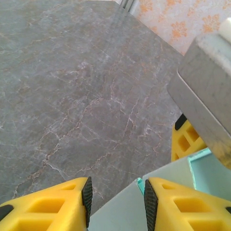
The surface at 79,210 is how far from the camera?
About 2.8 in.
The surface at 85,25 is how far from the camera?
About 16.7 in.
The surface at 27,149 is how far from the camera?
About 7.8 in.
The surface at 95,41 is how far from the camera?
About 15.7 in.
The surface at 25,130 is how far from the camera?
About 8.3 in.
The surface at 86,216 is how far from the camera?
About 3.3 in.
